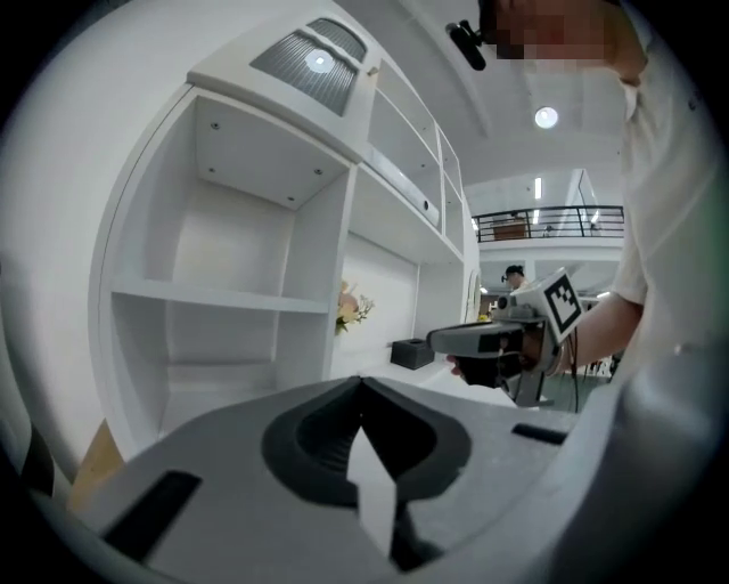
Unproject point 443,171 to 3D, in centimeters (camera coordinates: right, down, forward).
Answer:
(32.1, -48.2, 57.6)

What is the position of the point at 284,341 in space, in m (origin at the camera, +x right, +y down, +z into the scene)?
(-0.179, 0.114, 0.355)

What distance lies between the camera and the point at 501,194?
3620mm

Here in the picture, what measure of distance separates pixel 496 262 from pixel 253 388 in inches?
194.62

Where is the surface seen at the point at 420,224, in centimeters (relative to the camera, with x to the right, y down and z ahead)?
(16.0, -18.9, 45.4)

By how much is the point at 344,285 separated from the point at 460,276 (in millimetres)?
596

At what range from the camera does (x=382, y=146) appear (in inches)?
19.94

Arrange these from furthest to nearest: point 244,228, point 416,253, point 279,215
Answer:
point 416,253
point 279,215
point 244,228

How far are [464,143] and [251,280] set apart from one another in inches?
239.86

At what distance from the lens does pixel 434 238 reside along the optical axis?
54.0cm

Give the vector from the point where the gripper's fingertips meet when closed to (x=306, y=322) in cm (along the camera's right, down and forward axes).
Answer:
(-10.6, 0.1, 17.5)

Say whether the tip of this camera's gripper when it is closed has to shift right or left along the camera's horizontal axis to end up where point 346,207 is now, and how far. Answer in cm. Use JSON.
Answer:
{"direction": "left", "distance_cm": 3.6}

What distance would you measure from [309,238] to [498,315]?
1.146 feet

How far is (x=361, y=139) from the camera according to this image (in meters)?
0.247

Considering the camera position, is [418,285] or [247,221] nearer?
[247,221]

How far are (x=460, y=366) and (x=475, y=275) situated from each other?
2.164 m

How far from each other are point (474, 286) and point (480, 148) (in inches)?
176.78

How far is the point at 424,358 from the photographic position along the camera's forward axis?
0.705 m

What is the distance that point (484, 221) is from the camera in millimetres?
3970

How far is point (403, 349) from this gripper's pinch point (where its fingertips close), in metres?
0.641

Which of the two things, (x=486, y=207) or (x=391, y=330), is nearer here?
(x=391, y=330)

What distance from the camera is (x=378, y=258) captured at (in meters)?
0.683

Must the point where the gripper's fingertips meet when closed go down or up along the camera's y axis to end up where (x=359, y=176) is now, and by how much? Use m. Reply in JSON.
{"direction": "up", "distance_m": 0.271}

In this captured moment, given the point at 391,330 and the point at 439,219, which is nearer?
the point at 439,219

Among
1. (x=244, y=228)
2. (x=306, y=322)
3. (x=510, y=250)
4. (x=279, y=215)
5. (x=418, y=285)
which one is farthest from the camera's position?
(x=510, y=250)

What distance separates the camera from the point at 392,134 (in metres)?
0.447

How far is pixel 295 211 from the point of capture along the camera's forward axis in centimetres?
41.9
